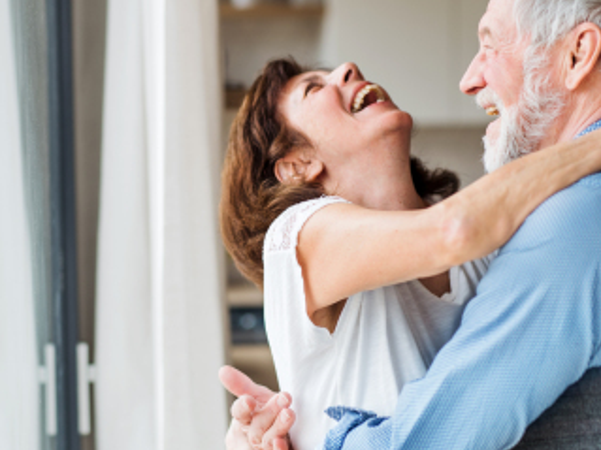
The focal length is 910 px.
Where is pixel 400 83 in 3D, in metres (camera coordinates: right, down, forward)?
(0.43, -0.61, 3.96)

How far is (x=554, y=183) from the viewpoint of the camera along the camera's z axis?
2.94 feet

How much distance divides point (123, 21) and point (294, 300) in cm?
91

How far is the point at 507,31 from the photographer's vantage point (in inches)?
41.5

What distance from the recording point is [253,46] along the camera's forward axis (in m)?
4.31

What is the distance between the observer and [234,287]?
4.06 m

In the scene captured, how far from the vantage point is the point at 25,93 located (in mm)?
1333

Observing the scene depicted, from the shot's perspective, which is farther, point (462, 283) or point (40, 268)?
point (40, 268)

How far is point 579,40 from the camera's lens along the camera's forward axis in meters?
1.01

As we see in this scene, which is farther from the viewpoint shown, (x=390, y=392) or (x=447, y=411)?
(x=390, y=392)

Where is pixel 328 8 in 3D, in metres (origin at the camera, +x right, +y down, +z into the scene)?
(0.12, -0.95, 4.01)

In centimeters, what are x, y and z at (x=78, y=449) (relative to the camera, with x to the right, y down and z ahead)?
(-40, 40, 163)

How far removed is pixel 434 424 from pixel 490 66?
0.44 m

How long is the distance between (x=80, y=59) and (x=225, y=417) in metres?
0.75

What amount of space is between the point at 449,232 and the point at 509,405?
169mm

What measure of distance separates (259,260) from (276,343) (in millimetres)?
145

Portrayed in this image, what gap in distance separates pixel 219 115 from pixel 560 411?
0.88 m

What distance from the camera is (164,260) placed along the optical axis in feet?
4.97

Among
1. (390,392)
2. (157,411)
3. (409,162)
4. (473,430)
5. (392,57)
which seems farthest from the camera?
(392,57)

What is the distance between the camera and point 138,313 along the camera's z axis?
1.67 meters

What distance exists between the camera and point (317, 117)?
3.98ft

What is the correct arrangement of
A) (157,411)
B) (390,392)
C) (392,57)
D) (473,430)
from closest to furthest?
(473,430) < (390,392) < (157,411) < (392,57)

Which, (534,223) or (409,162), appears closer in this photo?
(534,223)
